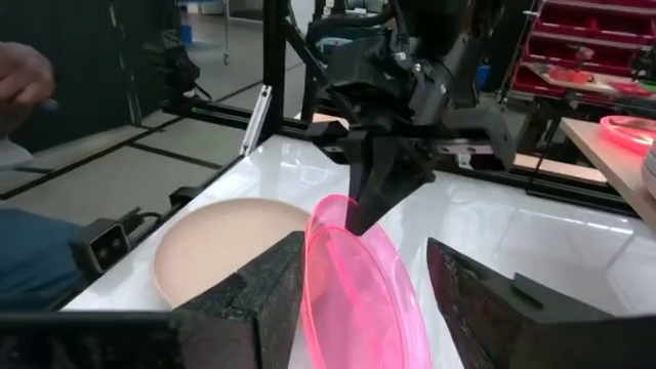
the beige plate at [217, 239] depth	40 cm
the beige plate at [217, 239] left/right of gripper	left
